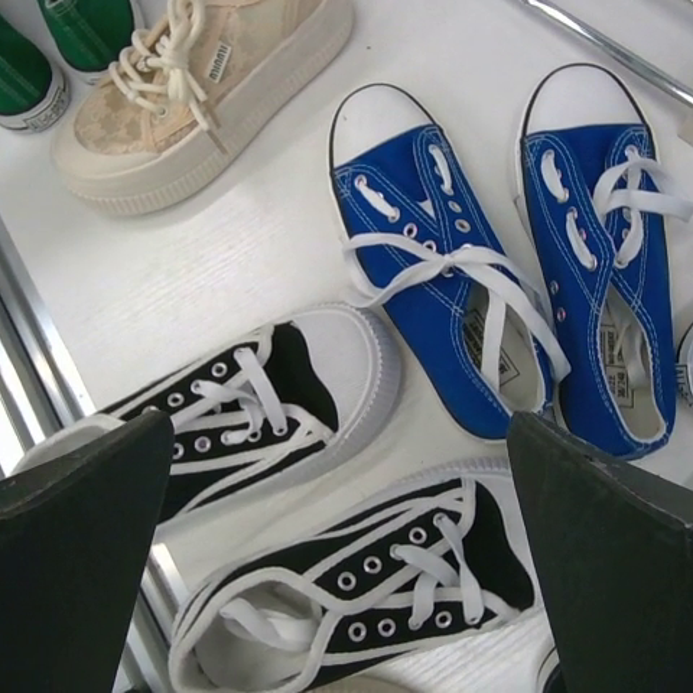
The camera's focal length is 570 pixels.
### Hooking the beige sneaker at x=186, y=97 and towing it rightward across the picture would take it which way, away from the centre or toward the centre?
Toward the centre

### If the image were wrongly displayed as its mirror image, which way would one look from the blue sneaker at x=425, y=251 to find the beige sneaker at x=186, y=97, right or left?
Right

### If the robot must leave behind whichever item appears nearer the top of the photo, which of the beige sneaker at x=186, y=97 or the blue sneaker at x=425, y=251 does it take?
The blue sneaker

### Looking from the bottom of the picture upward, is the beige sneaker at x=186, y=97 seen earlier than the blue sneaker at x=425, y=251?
No

